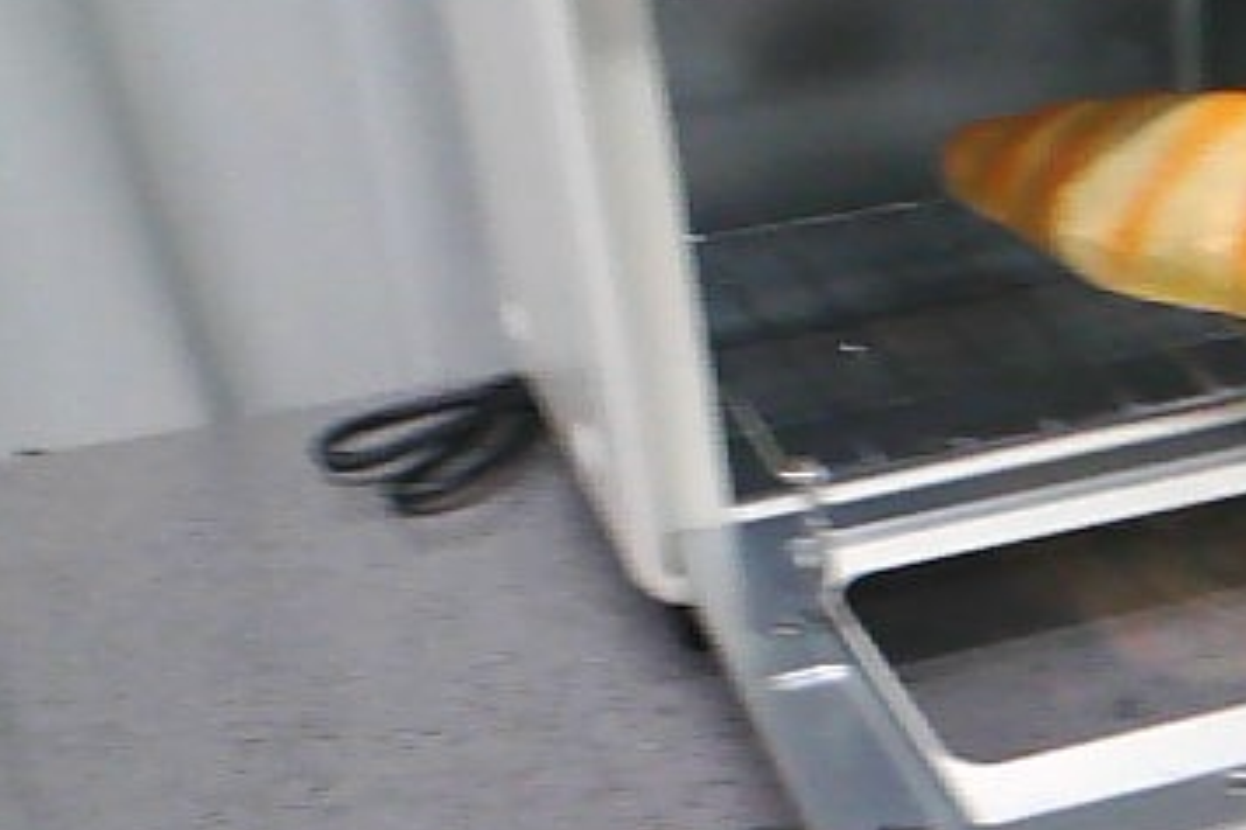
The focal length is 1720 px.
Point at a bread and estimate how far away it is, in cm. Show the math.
Pixel: (1202, 211)
Endpoints: (1182, 308), (1212, 93)
Size in pixels = √((1212 − 1182)² + (308 − 93)²) = 217 px
Real size ≈ 5.9 cm
Distance = focal length × real size ÷ size in pixels = 1720 × 5.9 ÷ 217 = 46.8 cm
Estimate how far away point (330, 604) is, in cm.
52.0
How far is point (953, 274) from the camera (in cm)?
61.1
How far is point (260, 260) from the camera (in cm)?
66.0
